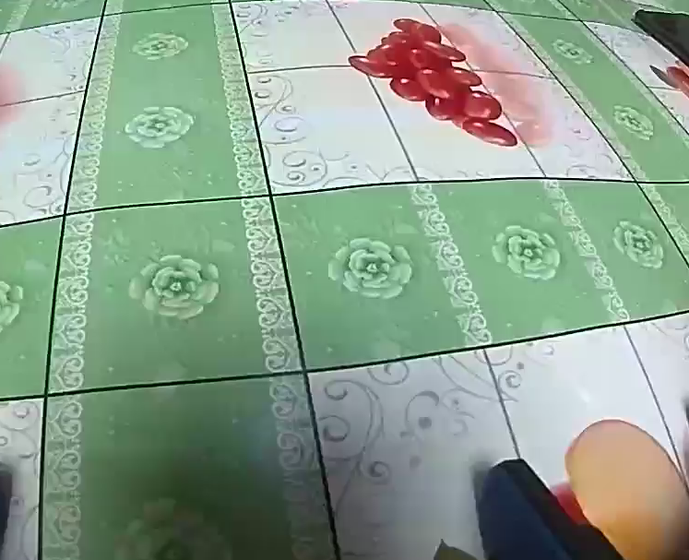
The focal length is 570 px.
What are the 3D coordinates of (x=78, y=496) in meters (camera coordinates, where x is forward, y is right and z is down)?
(0.103, -0.054, 0.046)

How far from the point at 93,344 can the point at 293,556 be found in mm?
69

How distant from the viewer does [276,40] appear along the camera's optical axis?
22.4cm

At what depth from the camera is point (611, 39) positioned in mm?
288

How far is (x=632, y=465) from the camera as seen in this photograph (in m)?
0.126

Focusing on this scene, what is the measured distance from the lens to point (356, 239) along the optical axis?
0.159 m

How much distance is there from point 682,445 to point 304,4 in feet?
0.785

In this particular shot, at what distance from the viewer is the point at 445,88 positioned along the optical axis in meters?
0.215

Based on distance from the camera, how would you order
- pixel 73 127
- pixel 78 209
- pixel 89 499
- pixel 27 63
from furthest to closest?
pixel 27 63 → pixel 73 127 → pixel 78 209 → pixel 89 499

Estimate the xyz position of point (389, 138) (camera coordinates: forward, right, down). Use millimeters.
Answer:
(188, 16, -48)

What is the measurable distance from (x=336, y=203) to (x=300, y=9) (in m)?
0.133

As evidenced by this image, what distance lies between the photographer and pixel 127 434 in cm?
11.4

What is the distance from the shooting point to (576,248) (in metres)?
0.170

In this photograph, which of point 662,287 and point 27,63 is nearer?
point 662,287

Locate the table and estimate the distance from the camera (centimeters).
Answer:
(247, 252), 15.1 centimeters

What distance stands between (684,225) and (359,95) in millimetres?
134

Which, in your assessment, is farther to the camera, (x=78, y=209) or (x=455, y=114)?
(x=455, y=114)

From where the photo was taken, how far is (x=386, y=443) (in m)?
0.122
